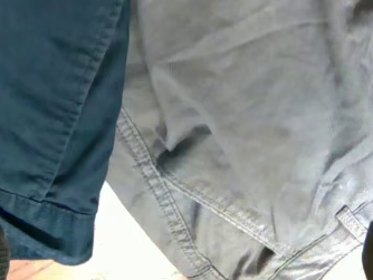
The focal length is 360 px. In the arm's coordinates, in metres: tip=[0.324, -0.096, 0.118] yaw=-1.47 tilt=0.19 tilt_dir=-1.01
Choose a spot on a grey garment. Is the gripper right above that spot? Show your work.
Grey garment: at (297, 88)
Going straight down, the gripper lands at: (146, 105)
Error right in the picture: about 0.086 m
Error up in the picture: about 0.010 m
Picture right, in the arm's axes = (cos(yaw), sin(yaw)) = (cos(-1.47), sin(-1.47)) = (0.101, -0.995)
Picture up, in the arm's axes = (-sin(yaw), cos(yaw)) = (0.995, 0.101)
Move = error right * picture right + error up * picture up = 0.086 * (0.101, -0.995) + 0.010 * (0.995, 0.101) = (0.019, -0.085) m
Target = tip + move = (0.324, -0.096) + (0.019, -0.085) = (0.343, -0.181) m
Distance to move = sqrt(0.019^2 + (-0.085)^2) = 0.087 m
Lined up (within 0.02 m)? 0.087 >= 0.02, so no
